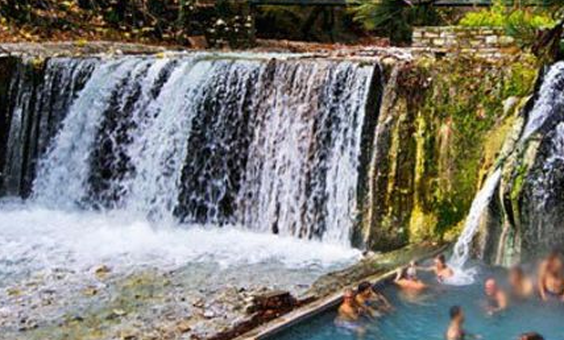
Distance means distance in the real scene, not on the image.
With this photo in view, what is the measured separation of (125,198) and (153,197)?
0.52 meters

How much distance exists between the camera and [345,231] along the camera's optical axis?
8563 mm

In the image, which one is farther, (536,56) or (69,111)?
(69,111)

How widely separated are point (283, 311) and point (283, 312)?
0.14ft

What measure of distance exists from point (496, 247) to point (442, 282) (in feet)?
2.90

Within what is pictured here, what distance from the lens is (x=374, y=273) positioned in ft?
23.3

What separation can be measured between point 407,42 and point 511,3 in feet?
52.5

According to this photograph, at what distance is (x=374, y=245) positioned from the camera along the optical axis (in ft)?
27.5

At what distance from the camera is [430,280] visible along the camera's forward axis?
23.1 feet

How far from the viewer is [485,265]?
7.42 metres

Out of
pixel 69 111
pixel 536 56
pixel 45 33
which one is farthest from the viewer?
pixel 45 33

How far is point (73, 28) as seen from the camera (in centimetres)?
1473

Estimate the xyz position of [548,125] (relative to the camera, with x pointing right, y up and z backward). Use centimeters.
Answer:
(298, 49, -739)

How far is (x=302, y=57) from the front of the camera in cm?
1026

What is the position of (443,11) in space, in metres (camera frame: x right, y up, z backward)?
(3.77, 3.71, -15.54)

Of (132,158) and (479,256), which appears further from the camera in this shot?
(132,158)

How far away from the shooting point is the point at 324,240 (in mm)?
8705

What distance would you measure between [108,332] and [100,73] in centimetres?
548

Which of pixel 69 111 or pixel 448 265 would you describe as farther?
pixel 69 111

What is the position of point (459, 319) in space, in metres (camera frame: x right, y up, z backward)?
(1.53, -1.28, -5.86)

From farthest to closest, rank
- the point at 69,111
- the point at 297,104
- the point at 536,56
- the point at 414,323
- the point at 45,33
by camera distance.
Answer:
the point at 45,33 > the point at 69,111 > the point at 297,104 > the point at 414,323 > the point at 536,56

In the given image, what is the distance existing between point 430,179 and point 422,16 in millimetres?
4744

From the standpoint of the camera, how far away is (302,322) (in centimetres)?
605
